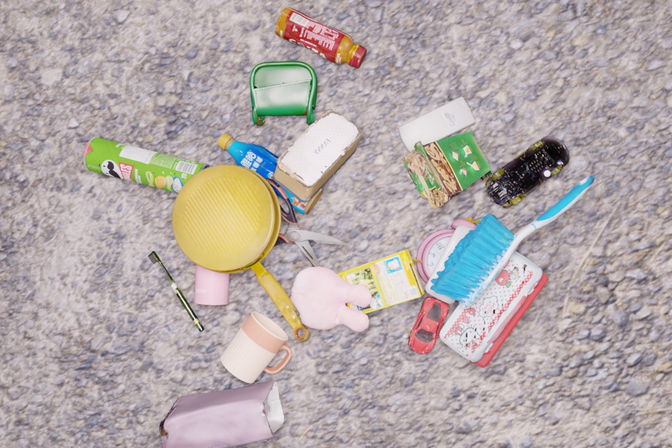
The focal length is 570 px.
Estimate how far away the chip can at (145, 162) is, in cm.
110.7
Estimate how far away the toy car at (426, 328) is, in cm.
104.8
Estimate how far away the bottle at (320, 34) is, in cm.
108.0
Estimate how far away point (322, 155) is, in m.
1.00
